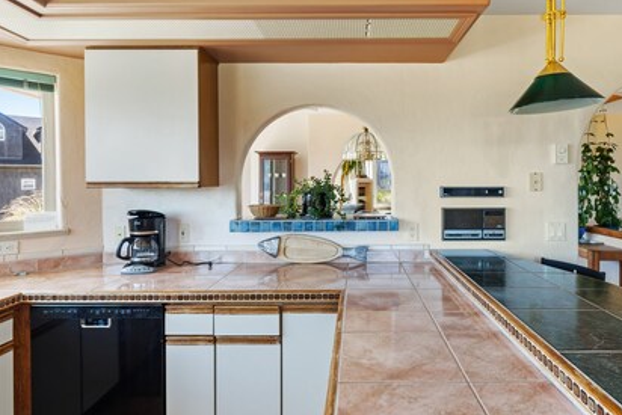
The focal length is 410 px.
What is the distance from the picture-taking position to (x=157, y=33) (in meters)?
2.10

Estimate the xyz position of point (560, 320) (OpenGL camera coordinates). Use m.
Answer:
(0.76, -0.34, -1.19)

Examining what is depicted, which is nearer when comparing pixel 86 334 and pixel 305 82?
pixel 86 334

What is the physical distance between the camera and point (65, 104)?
2642mm

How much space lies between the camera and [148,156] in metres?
2.30

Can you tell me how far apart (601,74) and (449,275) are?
5.38 feet

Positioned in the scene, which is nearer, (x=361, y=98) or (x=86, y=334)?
(x=86, y=334)

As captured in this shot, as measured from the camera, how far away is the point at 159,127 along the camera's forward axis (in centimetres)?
228

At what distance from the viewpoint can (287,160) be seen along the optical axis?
717cm

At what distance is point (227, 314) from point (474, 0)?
70.5 inches

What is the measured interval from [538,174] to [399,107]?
0.97 m

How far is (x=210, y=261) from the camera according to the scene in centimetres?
263

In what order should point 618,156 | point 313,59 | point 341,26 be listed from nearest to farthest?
point 341,26, point 313,59, point 618,156

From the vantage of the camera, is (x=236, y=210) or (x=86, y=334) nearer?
(x=86, y=334)

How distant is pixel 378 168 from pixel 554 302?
622 cm

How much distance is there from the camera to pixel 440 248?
2.54 meters

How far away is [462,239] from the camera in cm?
252

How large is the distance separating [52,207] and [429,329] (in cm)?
241

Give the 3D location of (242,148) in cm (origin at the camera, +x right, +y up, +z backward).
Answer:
(-42, 38, -264)

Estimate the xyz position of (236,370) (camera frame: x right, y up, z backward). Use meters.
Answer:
(-0.34, -0.76, -2.02)

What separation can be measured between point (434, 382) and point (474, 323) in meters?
0.46

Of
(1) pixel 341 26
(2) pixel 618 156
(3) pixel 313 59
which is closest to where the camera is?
(1) pixel 341 26

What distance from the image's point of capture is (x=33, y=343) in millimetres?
2085
